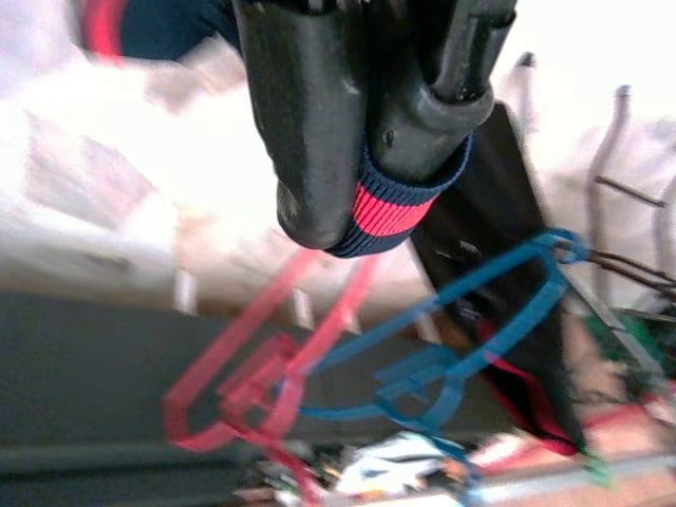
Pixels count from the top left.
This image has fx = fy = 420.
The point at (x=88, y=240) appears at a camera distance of 45.3 inches.
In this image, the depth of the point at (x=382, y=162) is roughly 2.6 inches.
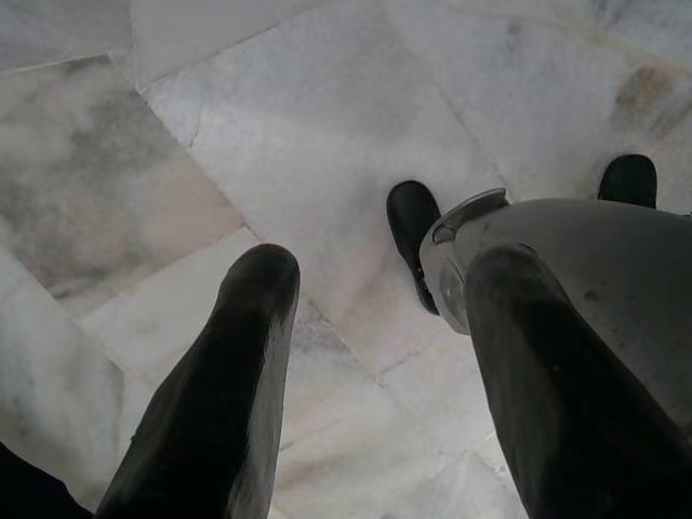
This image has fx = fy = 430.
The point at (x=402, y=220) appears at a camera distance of 22.6 inches.
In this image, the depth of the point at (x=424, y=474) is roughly 26.3 inches.
